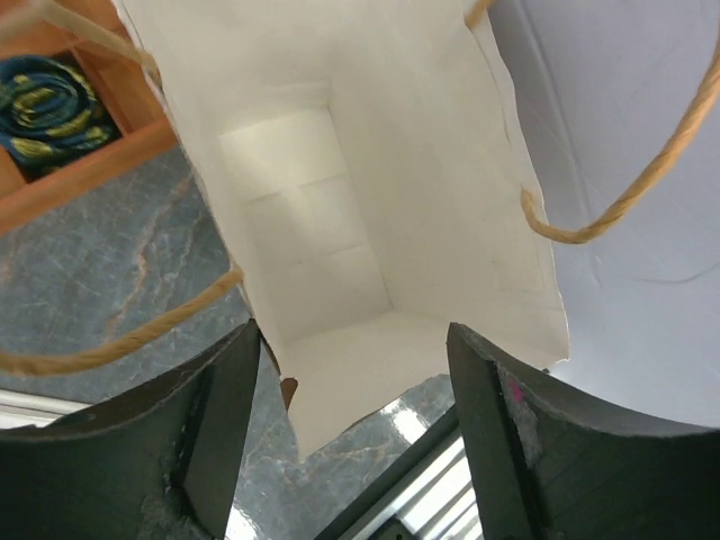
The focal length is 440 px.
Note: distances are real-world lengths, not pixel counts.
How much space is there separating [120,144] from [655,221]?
14.53 inches

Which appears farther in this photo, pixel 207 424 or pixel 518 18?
pixel 518 18

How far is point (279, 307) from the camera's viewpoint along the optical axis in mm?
394

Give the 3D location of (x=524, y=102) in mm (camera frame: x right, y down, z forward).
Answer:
(79, -79, 206)

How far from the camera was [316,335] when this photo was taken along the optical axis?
1.281 feet

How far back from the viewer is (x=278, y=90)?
1.159ft

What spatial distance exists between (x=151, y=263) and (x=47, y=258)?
0.087 meters

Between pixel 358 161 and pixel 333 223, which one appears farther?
pixel 333 223

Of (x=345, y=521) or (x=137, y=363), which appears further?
(x=345, y=521)

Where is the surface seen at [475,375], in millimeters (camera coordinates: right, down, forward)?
(30, 26, 112)

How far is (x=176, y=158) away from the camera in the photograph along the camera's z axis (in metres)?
0.403

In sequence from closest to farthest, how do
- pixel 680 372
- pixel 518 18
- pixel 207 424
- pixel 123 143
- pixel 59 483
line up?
pixel 59 483
pixel 207 424
pixel 518 18
pixel 680 372
pixel 123 143

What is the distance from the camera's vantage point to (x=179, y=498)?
8.1 cm

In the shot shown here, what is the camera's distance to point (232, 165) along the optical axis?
376 mm

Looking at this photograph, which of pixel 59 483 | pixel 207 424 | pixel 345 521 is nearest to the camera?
pixel 59 483

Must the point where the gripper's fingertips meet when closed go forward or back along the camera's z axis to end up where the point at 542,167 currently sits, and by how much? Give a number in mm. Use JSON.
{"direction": "forward", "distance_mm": 75}

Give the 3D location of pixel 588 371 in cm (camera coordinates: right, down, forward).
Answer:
(18.3, 8.0, 34.6)

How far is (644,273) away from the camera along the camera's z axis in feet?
0.720

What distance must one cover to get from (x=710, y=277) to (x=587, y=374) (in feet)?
0.603

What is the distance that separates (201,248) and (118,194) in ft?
0.287

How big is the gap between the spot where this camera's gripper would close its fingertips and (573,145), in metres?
0.134

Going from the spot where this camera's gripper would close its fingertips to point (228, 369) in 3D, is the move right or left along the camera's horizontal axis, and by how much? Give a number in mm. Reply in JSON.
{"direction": "left", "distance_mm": 31}

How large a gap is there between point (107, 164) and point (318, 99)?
0.186 m

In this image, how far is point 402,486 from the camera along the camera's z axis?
0.431 meters

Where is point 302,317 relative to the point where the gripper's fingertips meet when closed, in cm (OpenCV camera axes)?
(-4.8, 2.1, 24.9)

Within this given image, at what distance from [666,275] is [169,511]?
0.227m

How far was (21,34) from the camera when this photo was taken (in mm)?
363
